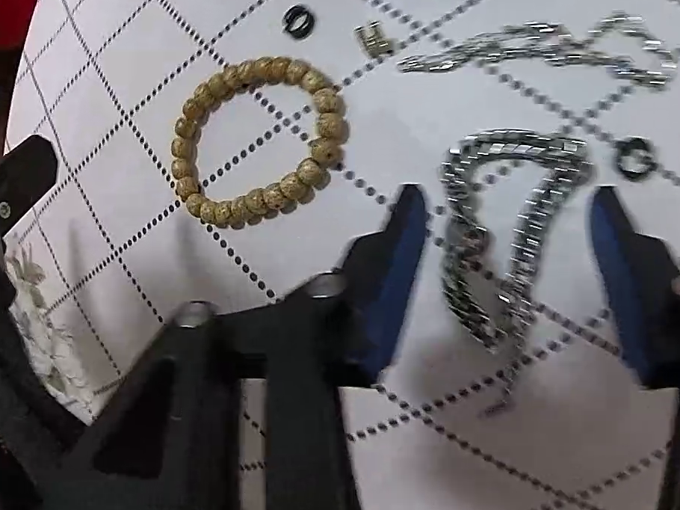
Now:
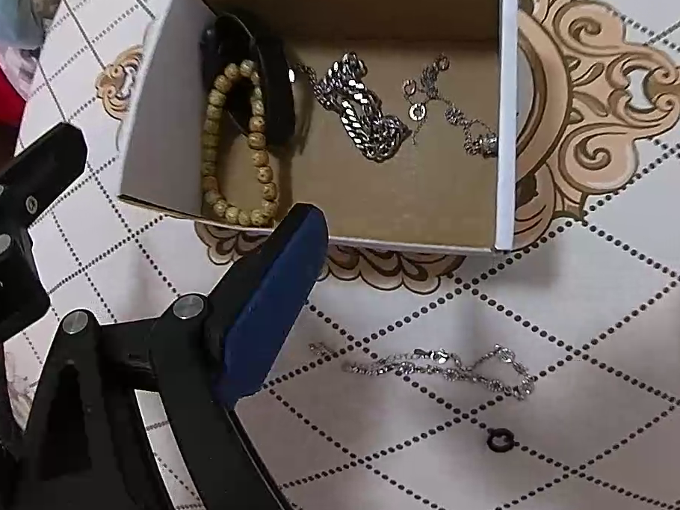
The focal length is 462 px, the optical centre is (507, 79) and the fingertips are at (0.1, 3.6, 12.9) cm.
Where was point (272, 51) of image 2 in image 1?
out of view
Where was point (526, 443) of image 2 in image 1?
[670, 164]
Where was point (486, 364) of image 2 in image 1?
[604, 38]
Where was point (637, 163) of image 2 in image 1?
out of view
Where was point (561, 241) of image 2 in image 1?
out of view
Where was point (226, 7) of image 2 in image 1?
out of view
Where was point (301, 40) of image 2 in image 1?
out of view
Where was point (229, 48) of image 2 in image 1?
out of view
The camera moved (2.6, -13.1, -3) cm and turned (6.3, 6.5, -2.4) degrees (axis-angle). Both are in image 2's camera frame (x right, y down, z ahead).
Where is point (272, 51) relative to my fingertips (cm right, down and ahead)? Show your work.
Match in image 1: out of view, so can't triangulate
Depth by eye ≈ 21.5 cm
Right of the camera ≈ -12.1 cm
Down from the camera ≈ -1.4 cm
Offset = (right, down, depth) − fingertips = (-12.1, -1.4, 21.5) − (0.1, 3.6, 12.9) = (-12.2, -5.0, 8.6) cm
Between the fingers? no
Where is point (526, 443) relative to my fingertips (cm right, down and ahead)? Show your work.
Match in image 1: (670, 164)
Lens distortion: too large to triangulate
Depth by eye ≈ 17.2 cm
Right of the camera ≈ 0.9 cm
Down from the camera ≈ 17.6 cm
Offset = (right, down, depth) − fingertips = (0.9, 17.6, 17.2) − (0.1, 3.6, 12.9) = (0.8, 14.0, 4.3) cm
Between the fingers? no
